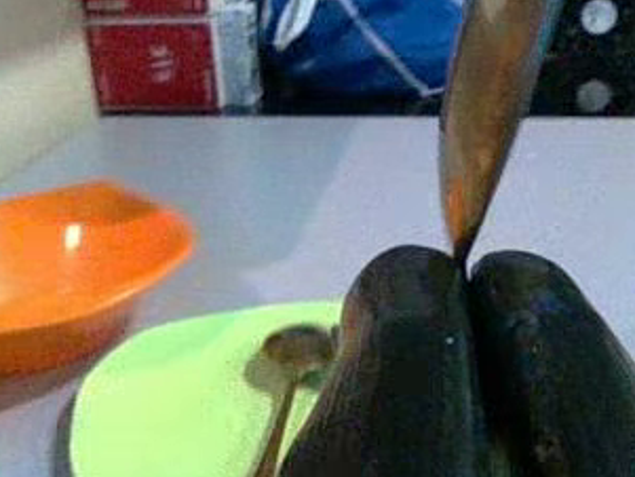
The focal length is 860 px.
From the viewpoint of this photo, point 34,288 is 53.3 centimeters away.
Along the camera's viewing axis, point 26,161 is 86.8 centimeters out.
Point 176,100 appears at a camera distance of 98.3 centimeters.
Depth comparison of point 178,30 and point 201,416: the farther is point 178,30.
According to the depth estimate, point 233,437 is 39.4 centimeters from the camera.
